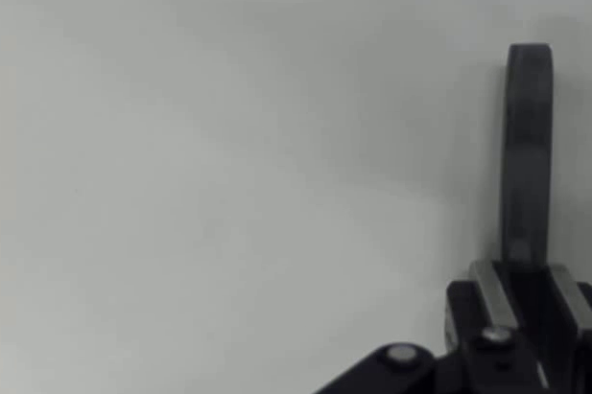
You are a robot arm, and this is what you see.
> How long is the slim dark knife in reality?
2.1 inches
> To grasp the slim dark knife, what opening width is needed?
0.5 inches
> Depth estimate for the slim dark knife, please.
6.1 inches
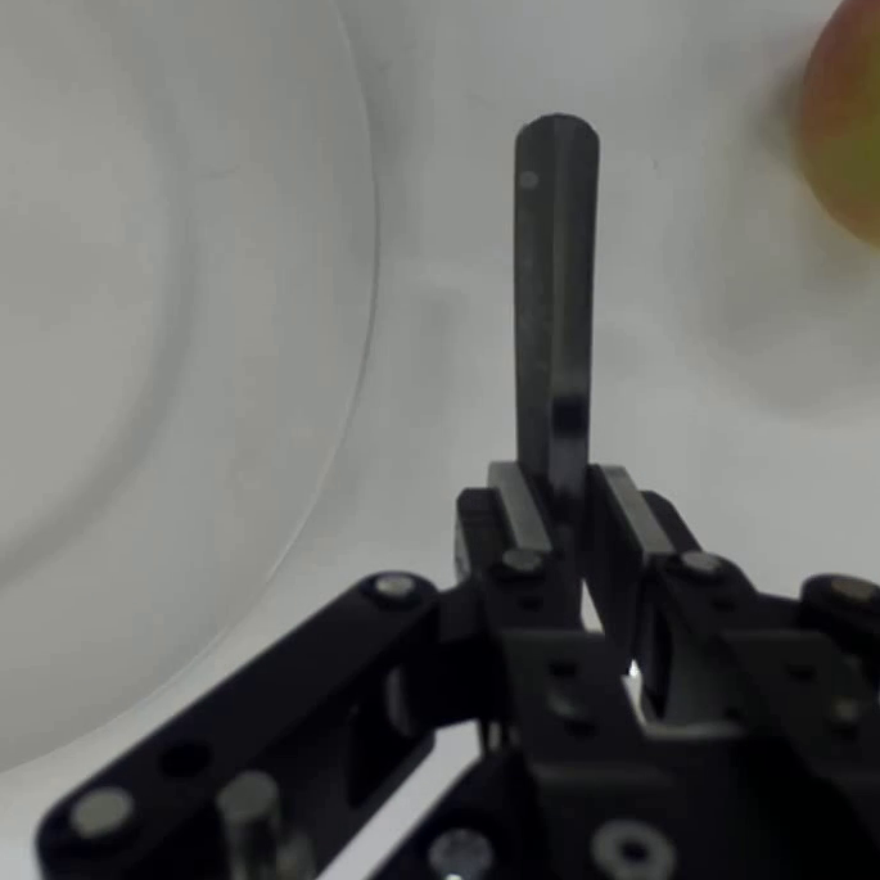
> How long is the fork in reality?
2.7 inches
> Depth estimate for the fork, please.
6.3 inches
